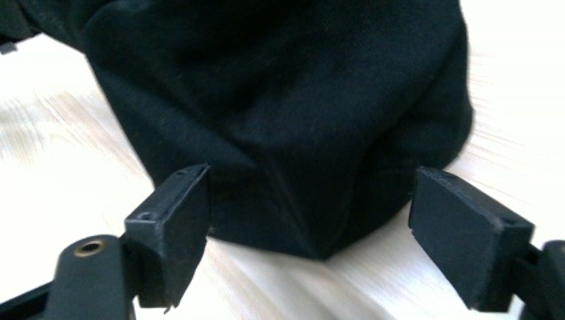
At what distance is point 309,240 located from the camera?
13.7cm

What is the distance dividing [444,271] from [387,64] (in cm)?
7.7

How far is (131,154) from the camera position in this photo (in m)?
0.23

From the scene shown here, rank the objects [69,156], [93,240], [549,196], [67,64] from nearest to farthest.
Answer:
[93,240]
[549,196]
[69,156]
[67,64]

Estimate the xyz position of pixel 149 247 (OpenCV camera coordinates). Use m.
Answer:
(-0.029, 0.019, 0.063)

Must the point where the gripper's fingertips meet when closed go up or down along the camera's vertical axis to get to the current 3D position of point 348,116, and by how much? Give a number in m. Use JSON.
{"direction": "up", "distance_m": 0.023}

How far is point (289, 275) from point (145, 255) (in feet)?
0.31

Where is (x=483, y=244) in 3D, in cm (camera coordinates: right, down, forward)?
(4.7, 2.0, 6.7)

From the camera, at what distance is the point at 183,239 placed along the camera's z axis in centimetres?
7.3

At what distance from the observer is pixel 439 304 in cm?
12.5

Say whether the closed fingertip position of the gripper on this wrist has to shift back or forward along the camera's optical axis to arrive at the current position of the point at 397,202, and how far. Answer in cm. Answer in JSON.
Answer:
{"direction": "forward", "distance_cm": 2.7}

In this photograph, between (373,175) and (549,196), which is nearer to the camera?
(373,175)

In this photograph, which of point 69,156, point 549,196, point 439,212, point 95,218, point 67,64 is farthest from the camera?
point 67,64

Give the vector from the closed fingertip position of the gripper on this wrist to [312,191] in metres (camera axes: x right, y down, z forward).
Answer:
(0.004, 0.007, 0.012)

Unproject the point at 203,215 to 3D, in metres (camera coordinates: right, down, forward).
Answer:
(-0.024, 0.017, 0.087)

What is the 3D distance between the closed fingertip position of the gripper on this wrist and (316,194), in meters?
0.02

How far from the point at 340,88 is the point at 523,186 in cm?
12.3

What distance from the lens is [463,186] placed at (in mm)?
81

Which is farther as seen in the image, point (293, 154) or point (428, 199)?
point (293, 154)

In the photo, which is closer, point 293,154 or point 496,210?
point 496,210

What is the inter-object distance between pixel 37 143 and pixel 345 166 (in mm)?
295

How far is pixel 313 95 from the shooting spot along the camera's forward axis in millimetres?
116

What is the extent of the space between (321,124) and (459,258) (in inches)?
2.48

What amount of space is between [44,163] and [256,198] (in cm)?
22.1

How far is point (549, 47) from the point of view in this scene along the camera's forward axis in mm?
236

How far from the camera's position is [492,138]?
0.600 ft

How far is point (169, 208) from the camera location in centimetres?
6.8
